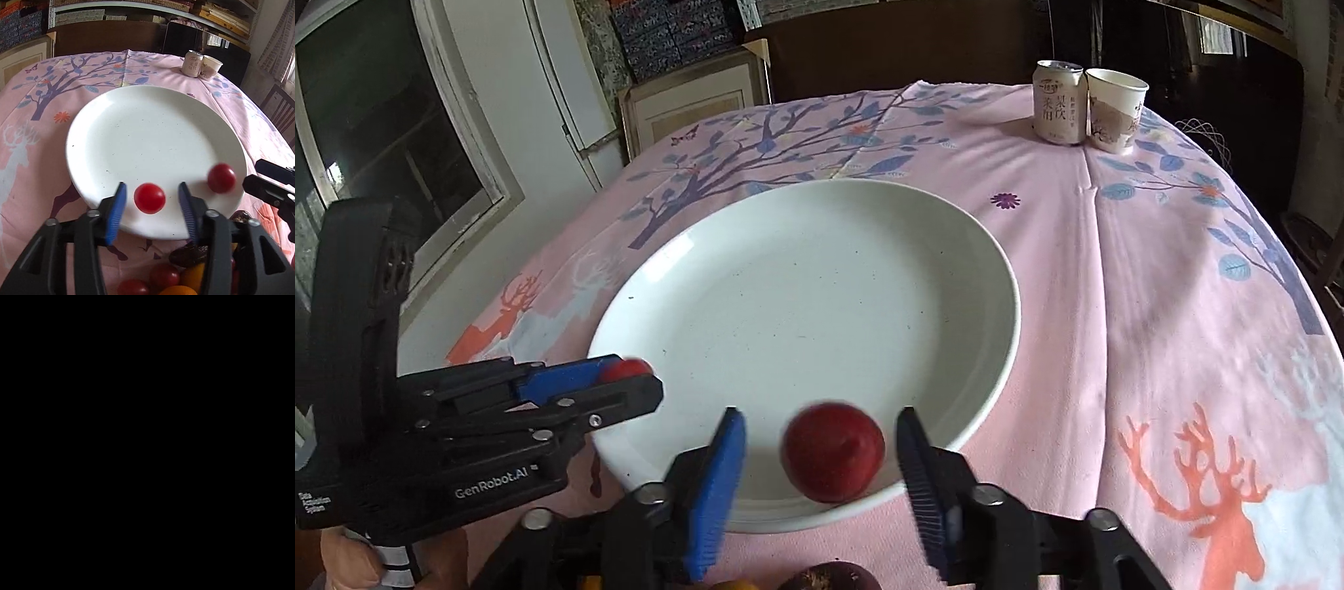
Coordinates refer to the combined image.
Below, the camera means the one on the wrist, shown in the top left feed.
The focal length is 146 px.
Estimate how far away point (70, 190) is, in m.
0.152
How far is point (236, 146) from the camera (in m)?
0.213
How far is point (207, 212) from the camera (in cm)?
7.5
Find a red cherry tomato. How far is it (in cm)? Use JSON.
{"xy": [149, 197], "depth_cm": 10.1}
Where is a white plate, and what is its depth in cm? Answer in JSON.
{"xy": [144, 118], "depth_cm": 24.3}
